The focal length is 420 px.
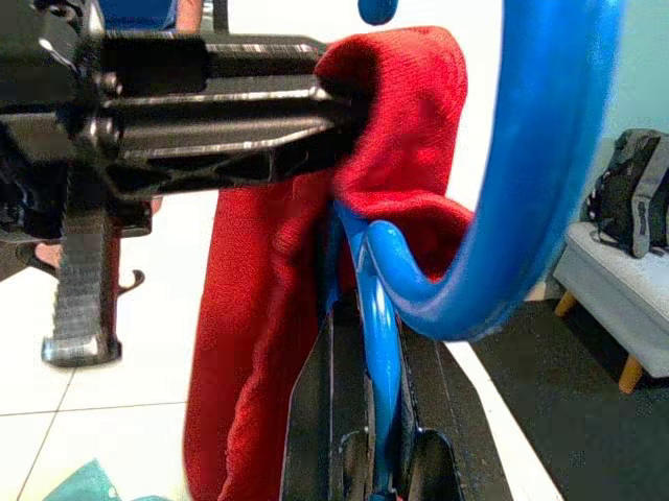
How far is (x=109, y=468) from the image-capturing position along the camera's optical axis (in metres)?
0.947

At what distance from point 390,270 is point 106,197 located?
6.7cm

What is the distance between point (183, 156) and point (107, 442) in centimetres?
112.4

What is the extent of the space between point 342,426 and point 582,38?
0.063 meters

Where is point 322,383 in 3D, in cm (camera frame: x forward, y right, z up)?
(7.2, -0.2, -2.4)

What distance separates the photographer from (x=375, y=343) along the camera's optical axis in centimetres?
7.3

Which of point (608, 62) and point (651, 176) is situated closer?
point (608, 62)

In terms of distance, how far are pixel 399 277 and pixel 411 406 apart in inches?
0.88

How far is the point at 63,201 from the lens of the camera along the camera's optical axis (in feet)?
0.312

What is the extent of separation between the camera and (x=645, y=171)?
1075mm

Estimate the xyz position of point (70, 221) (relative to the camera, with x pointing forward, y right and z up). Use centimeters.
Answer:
(9.1, -5.7, 0.5)

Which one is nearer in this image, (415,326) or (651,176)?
(415,326)

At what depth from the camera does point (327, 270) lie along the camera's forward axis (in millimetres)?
112

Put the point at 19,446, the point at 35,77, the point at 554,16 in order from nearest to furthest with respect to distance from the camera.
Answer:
the point at 554,16
the point at 35,77
the point at 19,446

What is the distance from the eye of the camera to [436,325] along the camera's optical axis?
5.8cm

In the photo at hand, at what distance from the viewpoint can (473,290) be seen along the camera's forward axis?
0.186 ft

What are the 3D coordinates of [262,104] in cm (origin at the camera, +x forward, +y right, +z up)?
(8.8, -1.5, 2.9)

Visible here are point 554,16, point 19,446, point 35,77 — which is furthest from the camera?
point 19,446

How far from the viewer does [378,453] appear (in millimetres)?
69

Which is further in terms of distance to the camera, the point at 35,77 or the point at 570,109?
the point at 35,77

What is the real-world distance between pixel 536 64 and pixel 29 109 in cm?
8.6

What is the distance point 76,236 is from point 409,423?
77 mm

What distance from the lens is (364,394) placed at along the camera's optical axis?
6.9 cm
